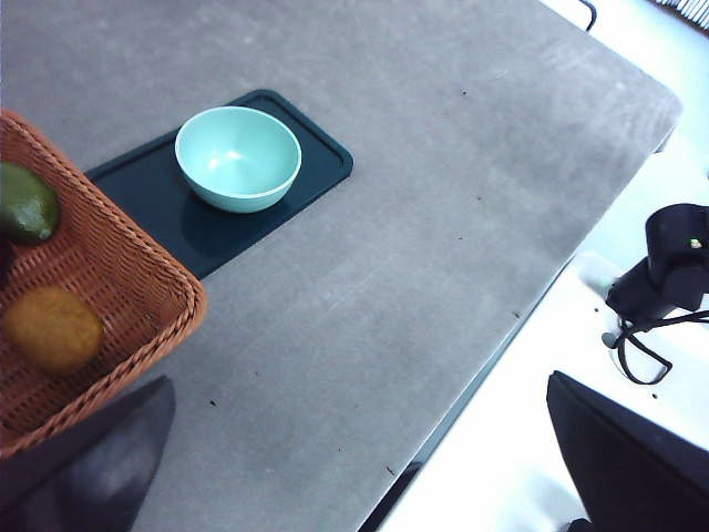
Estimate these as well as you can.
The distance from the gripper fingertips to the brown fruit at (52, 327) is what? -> Approximately 335 millimeters
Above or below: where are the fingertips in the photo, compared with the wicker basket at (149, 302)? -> Below
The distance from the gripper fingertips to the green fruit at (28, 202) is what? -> Approximately 407 millimeters
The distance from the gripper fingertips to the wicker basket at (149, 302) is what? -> Approximately 358 millimeters
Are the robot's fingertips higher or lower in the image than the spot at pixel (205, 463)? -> Higher
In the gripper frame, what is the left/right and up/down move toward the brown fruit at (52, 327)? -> 227 millimeters left; 100 millimeters down
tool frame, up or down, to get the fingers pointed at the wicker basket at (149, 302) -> Down
